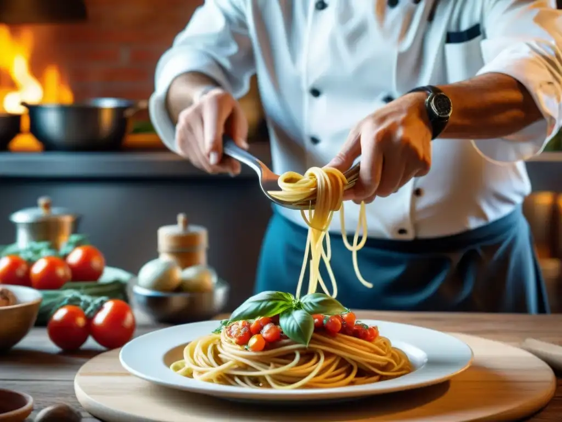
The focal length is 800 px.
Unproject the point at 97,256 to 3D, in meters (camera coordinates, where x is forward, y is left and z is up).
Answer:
(1.60, 0.37, -0.09)

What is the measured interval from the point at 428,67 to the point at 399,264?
428 millimetres

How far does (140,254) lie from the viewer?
321cm

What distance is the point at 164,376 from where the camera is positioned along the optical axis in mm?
999

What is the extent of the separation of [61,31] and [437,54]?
7.87ft

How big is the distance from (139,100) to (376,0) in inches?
83.5

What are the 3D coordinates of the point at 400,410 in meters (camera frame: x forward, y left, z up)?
(0.94, -0.14, -0.23)

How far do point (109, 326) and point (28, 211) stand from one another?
0.82 metres

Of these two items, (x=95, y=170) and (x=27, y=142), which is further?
(x=27, y=142)

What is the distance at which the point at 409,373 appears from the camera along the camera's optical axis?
1.03 meters

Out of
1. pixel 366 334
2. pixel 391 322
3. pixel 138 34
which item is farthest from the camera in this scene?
pixel 138 34

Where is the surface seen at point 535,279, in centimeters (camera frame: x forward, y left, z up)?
(187, -60, -16)

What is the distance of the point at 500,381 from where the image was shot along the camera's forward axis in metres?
1.04

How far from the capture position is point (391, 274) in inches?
69.0

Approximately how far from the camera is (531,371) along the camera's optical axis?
1.09 m

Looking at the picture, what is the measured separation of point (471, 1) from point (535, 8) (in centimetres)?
17

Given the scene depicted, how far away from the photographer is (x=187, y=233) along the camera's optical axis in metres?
1.62

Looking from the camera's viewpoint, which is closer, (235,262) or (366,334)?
(366,334)

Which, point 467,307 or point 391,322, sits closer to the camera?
point 391,322

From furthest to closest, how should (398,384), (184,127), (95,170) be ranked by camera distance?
(95,170), (184,127), (398,384)

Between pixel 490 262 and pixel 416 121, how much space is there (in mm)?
649

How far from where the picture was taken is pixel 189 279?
1.48m

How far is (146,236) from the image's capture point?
3.20 metres
